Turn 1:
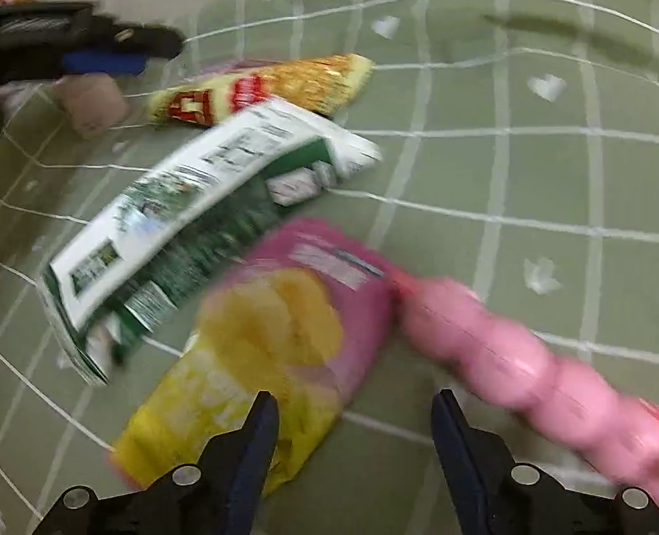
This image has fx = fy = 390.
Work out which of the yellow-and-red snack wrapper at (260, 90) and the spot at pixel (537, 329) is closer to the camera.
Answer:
spot at pixel (537, 329)
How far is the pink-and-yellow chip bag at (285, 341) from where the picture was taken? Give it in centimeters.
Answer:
12.4
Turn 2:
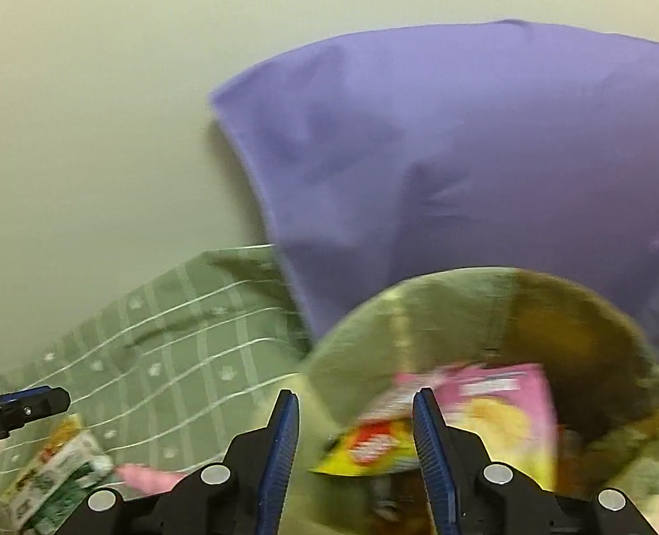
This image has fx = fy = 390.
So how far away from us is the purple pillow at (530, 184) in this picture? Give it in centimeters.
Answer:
31.8
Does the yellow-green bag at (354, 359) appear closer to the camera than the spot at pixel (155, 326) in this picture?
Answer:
yes
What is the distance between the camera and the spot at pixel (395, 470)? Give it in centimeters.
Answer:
18.4
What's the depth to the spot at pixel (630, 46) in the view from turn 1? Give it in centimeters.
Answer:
13.5
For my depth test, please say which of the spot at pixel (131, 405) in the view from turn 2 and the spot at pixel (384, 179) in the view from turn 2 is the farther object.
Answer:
spot at pixel (131, 405) in the view from turn 2
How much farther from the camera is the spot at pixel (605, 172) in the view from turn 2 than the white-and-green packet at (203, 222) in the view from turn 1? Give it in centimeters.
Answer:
17.2
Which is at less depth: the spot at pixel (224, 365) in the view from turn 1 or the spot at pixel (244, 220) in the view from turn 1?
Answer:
spot at pixel (224, 365) in the view from turn 1
